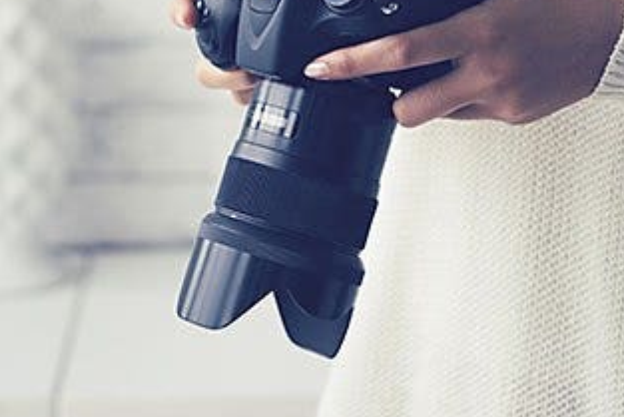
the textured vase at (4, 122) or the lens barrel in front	the lens barrel
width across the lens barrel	0.079 meters
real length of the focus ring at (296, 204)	0.078 meters
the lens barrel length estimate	0.138 meters
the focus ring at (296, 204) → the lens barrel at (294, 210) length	0.003 meters
